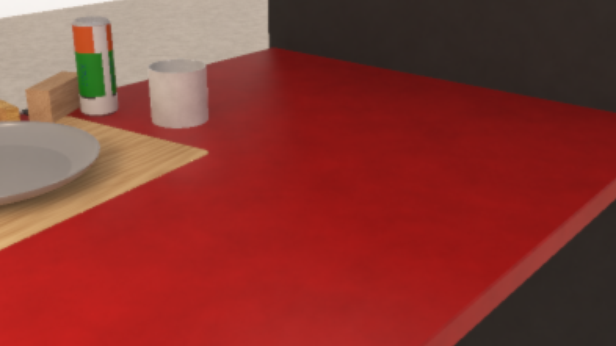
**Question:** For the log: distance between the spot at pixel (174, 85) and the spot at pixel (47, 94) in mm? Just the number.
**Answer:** 179

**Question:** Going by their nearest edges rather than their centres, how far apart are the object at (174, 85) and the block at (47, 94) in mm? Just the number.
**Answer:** 108

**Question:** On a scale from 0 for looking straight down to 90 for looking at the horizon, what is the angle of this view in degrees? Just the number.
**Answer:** 68

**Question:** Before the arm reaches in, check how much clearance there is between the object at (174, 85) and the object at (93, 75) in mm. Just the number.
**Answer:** 48

